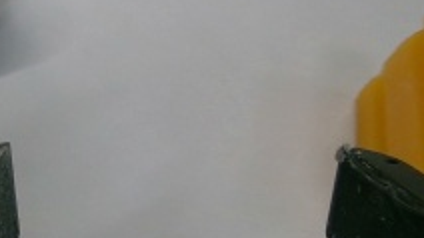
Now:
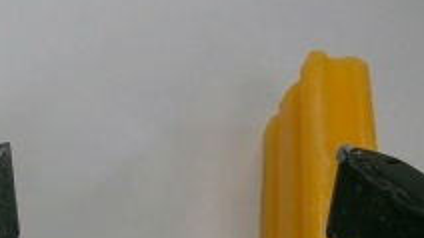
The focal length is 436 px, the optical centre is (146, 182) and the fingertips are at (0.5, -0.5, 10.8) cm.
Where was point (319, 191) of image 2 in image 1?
out of view
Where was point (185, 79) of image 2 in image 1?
[277, 36]
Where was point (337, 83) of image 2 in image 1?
out of view
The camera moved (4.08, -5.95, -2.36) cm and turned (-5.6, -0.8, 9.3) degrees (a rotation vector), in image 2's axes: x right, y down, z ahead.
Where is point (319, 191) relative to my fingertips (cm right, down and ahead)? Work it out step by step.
Match in image 1: out of view, so can't triangulate
Estimated depth ≈ 16.9 cm
Right of the camera = (x − centre x) × depth ÷ focal length = (319 − 146) × 16.9 ÷ 436 = 6.7 cm
Down from the camera = (y − centre y) × depth ÷ focal length = (191 − 182) × 16.9 ÷ 436 = 0.3 cm
From the fingertips = (right, down, depth) − fingertips = (6.7, 0.3, 16.9) − (0.5, -0.5, 10.8) = (6.2, 0.8, 6.1) cm
If I closed now, would that point be between the fingertips? no
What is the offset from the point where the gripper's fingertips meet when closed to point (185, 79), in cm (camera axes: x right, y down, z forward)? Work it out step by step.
Match in image 1: (277, 36)
Lens distortion: small
Without the rotation = (277, 36) rotated by (5.6, 0.8, -9.3) degrees = (259, -35)
Shift in y = -35 − 79 = -114 px
Pixels from centre = -35 − 182 = -217 px
Depth = (focal length × move down − pixels from centre × move ahead) ÷ shift = (436 × (-5.95) − (-217) × (-2.36)) ÷ (-114) = (-2594.2 − 512.12) ÷ (-114) = -3106.32 ÷ (-114) = 27.2 cm
Right of the camera = (x − centre x) × depth ÷ focal length = (185 − 146) × 27.2 ÷ 436 = 2.4 cm
Down from the camera = (y − centre y) × depth ÷ focal length = (79 − 182) × 27.2 ÷ 436 = -6.4 cm
From the fingertips = (right, down, depth) − fingertips = (2.4, -6.4, 27.2) − (0.5, -0.5, 10.8) = (1.9, -5.9, 16.4) cm
If I closed now, would that point be between the fingertips? no
